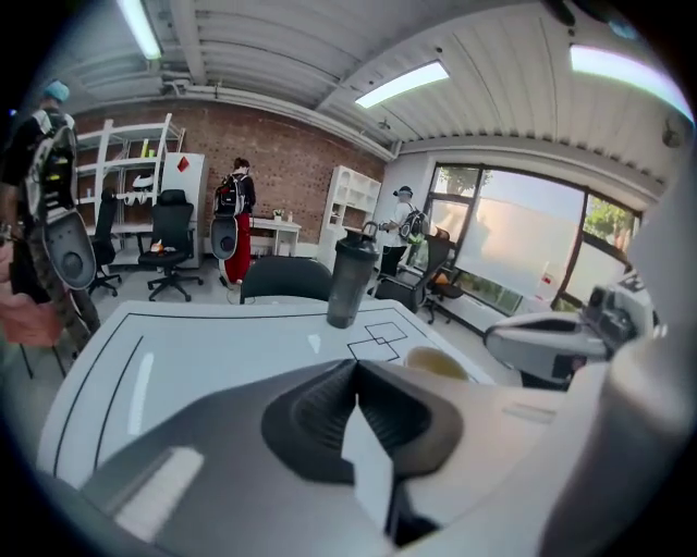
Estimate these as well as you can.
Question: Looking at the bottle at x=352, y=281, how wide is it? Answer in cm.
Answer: Roughly 8.1 centimeters.

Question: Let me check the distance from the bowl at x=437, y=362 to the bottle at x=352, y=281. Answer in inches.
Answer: roughly 9.2 inches

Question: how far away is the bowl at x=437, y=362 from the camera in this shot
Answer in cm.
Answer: 27.9 centimeters.

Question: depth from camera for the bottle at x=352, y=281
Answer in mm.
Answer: I'd estimate 328 millimeters.

